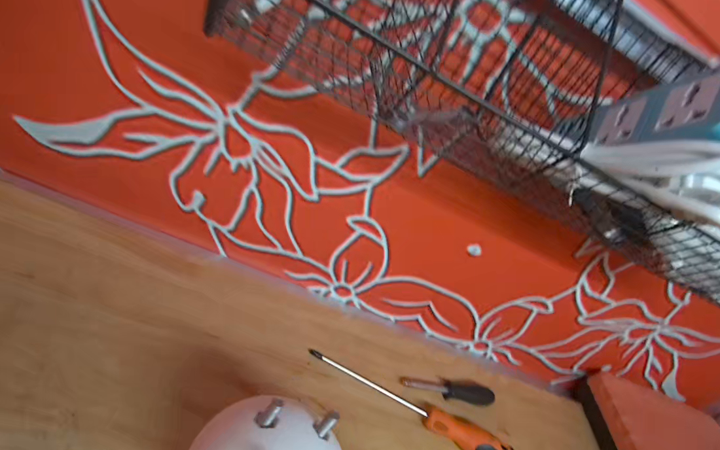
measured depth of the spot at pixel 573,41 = 0.404 metres
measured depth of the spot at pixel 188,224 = 0.500 metres
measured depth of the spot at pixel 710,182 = 0.266 metres
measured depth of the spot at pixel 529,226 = 0.533 metres
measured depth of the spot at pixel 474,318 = 0.615 metres
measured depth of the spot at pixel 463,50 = 0.416 metres
